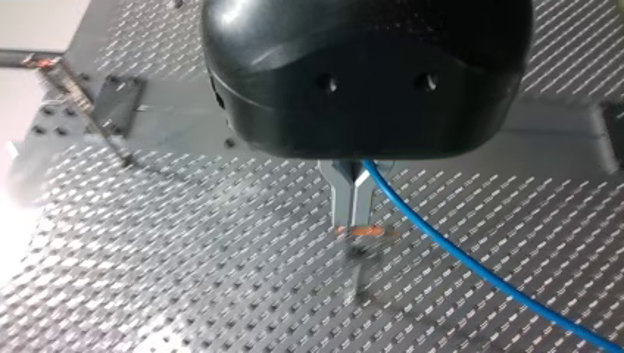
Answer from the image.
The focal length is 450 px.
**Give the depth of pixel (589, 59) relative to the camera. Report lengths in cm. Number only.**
59.9

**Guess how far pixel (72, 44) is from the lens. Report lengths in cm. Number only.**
63.3

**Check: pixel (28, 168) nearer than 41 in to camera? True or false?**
True

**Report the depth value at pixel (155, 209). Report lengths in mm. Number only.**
501

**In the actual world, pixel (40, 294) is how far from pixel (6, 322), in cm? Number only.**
3.9

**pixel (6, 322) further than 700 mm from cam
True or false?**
False

